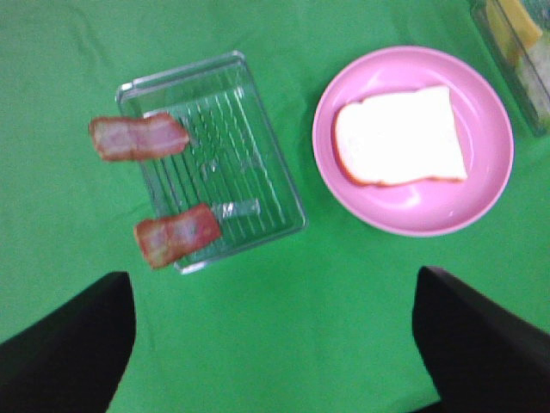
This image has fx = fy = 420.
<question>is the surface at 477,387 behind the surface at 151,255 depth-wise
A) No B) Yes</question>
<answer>A</answer>
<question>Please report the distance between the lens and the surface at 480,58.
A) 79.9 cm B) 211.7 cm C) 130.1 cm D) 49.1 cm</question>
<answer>D</answer>
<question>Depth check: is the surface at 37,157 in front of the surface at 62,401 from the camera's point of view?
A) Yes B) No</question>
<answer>B</answer>
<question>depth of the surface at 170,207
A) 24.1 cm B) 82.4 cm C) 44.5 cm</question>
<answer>C</answer>
